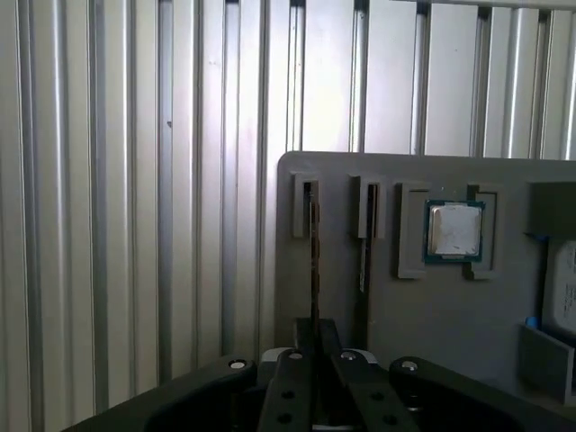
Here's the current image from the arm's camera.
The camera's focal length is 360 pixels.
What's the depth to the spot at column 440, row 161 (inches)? 8.5 inches
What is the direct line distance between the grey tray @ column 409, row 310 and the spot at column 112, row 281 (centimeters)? 18.5 centimeters
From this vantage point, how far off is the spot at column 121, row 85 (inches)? 8.3 inches
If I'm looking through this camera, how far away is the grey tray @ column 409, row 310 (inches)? 8.8 inches
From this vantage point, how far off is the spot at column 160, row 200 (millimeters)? 216 millimeters
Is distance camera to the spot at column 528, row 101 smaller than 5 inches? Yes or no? no
